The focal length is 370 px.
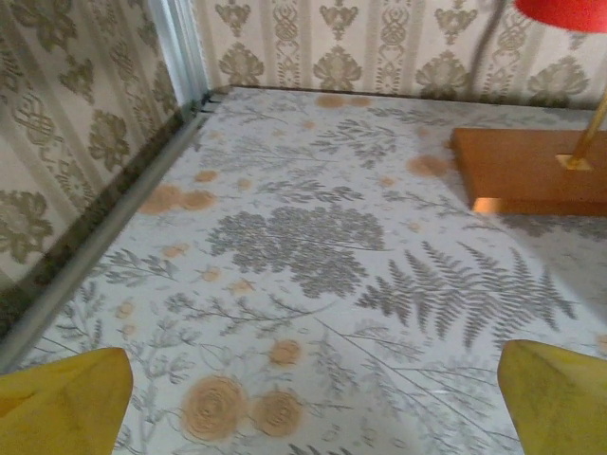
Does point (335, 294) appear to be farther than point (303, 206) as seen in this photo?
No

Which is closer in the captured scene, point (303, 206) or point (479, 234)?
point (479, 234)

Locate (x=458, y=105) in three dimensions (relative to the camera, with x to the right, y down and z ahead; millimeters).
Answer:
(201, -162, 486)

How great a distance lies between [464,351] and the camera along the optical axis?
0.250 m

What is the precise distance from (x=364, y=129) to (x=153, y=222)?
10.49 inches

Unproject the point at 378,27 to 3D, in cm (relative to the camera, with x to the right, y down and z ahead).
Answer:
(9.2, -25.6, 46.7)

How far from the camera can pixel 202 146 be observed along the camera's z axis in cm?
43.9

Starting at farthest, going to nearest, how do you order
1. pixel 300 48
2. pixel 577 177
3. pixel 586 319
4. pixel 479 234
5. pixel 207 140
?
pixel 300 48, pixel 207 140, pixel 577 177, pixel 479 234, pixel 586 319

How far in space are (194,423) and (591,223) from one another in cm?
36.2

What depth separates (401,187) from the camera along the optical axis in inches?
14.67

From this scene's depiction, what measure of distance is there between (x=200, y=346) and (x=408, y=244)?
0.187m

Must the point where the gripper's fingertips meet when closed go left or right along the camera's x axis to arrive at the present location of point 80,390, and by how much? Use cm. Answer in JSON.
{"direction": "left", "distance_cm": 4.9}

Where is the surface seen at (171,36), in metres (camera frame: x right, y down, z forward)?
(-0.185, -0.261, 0.499)

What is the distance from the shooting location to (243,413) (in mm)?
227

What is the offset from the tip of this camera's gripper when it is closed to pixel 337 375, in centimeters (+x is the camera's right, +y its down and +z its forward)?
(1.8, 6.2, 14.8)

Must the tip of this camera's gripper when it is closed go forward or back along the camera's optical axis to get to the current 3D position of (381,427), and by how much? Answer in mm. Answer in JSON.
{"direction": "forward", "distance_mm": 125}

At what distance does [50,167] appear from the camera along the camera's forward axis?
355mm

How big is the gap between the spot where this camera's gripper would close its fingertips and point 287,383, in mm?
161

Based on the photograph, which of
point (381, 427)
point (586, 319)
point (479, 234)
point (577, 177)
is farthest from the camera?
point (577, 177)

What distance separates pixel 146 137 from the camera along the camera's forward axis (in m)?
0.494

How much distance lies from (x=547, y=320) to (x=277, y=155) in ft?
0.982

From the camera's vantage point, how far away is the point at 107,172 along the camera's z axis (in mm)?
430

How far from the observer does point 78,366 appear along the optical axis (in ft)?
0.263

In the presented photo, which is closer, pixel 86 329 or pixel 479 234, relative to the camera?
pixel 86 329

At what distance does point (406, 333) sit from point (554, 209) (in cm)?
19.3

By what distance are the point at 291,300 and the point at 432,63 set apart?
15.02 inches

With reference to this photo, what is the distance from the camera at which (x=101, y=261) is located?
1.046 feet
